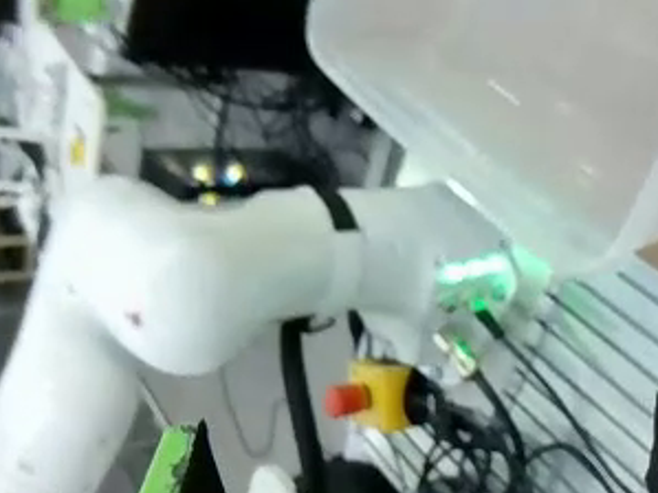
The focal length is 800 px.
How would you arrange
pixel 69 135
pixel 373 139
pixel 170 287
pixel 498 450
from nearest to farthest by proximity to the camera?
pixel 170 287, pixel 498 450, pixel 69 135, pixel 373 139

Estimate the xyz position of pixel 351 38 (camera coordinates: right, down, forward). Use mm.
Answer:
(16, -162, 609)

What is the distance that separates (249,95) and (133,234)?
1.98 m

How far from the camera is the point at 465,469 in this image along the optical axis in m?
0.81

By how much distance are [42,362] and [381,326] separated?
1.071 feet

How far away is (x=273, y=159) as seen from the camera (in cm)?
254.8

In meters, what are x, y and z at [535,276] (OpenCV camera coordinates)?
(0.192, 0.028, 0.728)

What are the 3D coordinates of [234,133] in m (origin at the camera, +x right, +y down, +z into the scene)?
(-0.323, -0.381, 2.683)

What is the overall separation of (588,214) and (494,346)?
0.899 feet

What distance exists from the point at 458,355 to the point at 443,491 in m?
0.17

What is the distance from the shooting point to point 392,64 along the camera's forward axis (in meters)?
0.63

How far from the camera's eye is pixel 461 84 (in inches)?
23.60

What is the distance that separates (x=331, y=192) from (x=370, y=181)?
4.930ft

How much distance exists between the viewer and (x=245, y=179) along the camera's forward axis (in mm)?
2475

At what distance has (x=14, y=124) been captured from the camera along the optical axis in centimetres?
220.1

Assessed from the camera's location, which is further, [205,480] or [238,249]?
[238,249]

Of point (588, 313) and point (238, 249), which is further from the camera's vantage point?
point (588, 313)

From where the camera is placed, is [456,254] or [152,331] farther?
[456,254]

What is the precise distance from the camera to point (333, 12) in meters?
0.58

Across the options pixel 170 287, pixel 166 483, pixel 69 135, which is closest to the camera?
pixel 166 483

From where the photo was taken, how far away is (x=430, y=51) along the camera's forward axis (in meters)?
0.63

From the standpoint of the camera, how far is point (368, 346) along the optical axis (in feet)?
3.12

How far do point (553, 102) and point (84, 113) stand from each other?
4.474 feet
